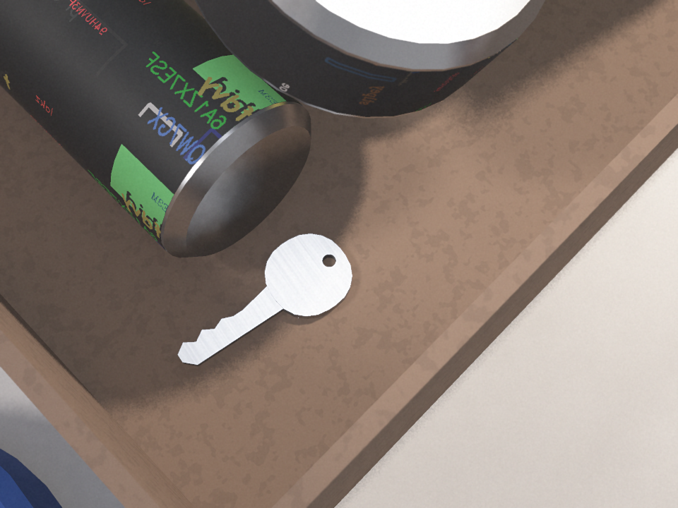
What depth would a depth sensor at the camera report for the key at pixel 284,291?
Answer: ~24.1 centimeters
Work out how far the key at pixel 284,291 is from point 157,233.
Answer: ~4.3 centimeters
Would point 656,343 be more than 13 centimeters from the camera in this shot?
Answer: yep
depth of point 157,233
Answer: ~21.5 centimeters
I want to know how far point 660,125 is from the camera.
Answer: ~18.2 centimeters
